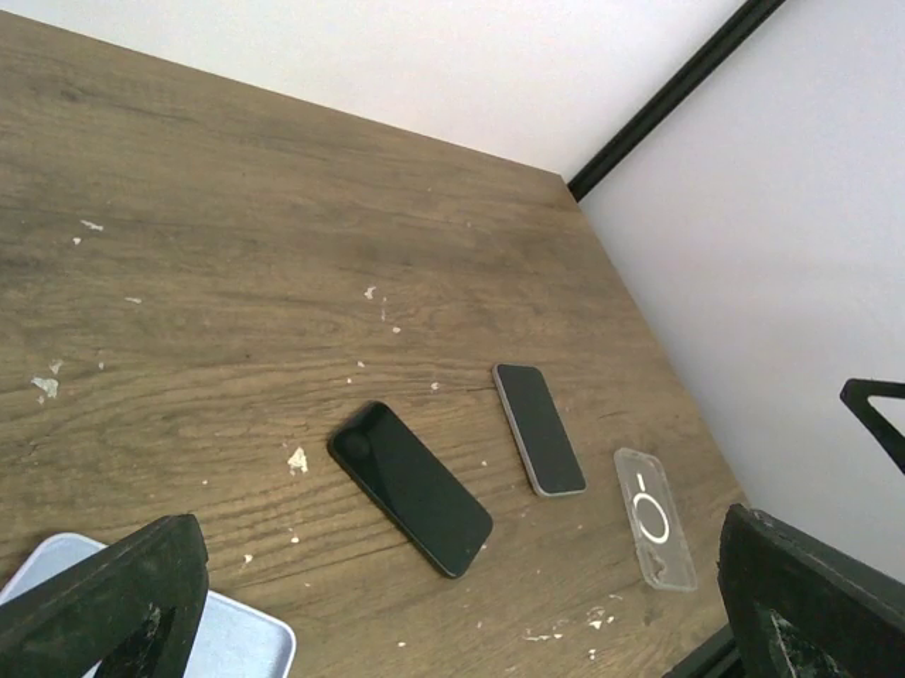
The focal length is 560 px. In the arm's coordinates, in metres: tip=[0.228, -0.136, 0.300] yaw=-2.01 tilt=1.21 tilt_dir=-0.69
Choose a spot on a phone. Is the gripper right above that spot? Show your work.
Phone: pixel (375, 448)
Going straight down, the gripper lands: below the image
Gap right in the image ≈ 0.108 m
Gap up in the image ≈ 0.188 m
Image right, in the arm's axes = (cos(yaw), sin(yaw)) = (cos(-2.01), sin(-2.01)) = (-0.425, -0.905)
Image up, in the arm's axes = (-sin(yaw), cos(yaw)) = (0.905, -0.425)
Move = gap right × image right + gap up × image up = 0.108 × (-0.425, -0.905) + 0.188 × (0.905, -0.425) = (0.124, -0.178) m
Target = tip + move = (0.228, -0.136) + (0.124, -0.178) = (0.352, -0.314) m
Length of the move = √(0.124² + (-0.178)²) = 0.217 m
Lined up (within 0.02 m)? 0.217 ≥ 0.02, so no
